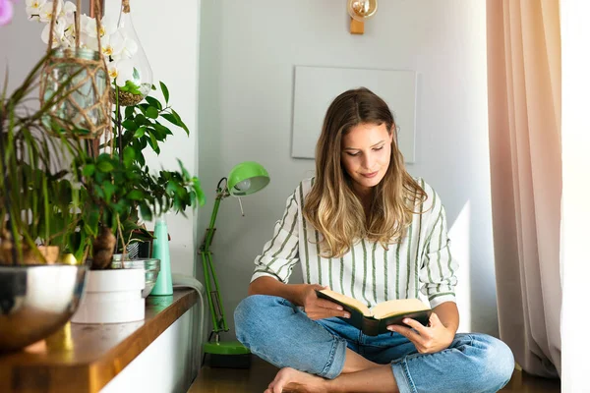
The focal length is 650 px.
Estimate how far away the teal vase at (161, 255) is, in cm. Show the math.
Edges: (162, 216), (162, 296)
Physical size: about 24.3 cm
Size in pixels = 296 - 216 = 80 px
Distance from the camera = focal length * physical size / size in pixels = 650 * 24.3 / 80 = 197.4 cm
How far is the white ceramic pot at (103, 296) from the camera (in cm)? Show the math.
Edges: (71, 318), (144, 318)
Physical size: about 15.2 cm
Size in pixels = 144 - 71 = 73 px
Distance from the camera = focal length * physical size / size in pixels = 650 * 15.2 / 73 = 135.3 cm
